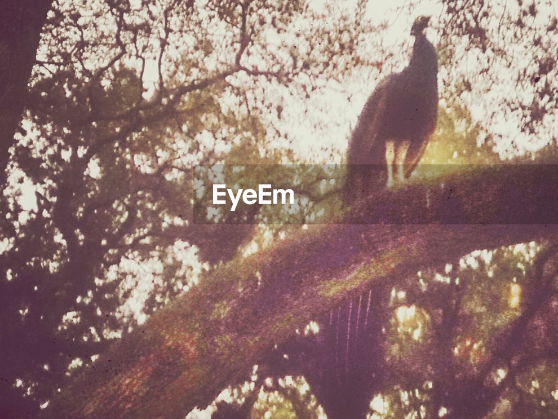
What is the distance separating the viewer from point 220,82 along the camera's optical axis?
1038 centimetres

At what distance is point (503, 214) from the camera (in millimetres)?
3932

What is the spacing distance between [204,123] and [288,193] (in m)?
2.60

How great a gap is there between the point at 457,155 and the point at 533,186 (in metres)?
7.33

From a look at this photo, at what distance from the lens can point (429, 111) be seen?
6.71 m

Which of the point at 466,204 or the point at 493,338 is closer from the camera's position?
the point at 466,204

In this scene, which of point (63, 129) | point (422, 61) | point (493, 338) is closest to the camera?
point (422, 61)

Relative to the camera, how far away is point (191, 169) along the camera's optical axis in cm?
1151

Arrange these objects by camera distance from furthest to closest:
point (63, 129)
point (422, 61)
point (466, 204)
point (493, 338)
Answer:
point (493, 338), point (63, 129), point (422, 61), point (466, 204)

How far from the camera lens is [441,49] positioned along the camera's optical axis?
8.49 meters

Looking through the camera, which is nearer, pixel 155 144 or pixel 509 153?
pixel 509 153

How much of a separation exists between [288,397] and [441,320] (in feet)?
15.7

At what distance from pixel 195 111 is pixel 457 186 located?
7.68 meters

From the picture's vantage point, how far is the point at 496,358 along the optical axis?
41.7 ft

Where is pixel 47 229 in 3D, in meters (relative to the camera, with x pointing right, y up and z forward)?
(-5.18, -0.43, 11.13)

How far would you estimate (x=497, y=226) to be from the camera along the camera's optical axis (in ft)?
13.0

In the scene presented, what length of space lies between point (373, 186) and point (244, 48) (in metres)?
4.73

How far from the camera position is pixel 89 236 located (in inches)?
446

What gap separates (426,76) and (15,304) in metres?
9.61

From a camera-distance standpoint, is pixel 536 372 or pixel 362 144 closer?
pixel 362 144

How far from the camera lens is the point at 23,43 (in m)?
4.27

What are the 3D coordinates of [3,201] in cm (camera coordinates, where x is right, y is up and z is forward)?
(-599, 18, 1083)

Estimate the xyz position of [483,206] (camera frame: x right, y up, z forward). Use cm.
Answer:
(169, 3, 392)
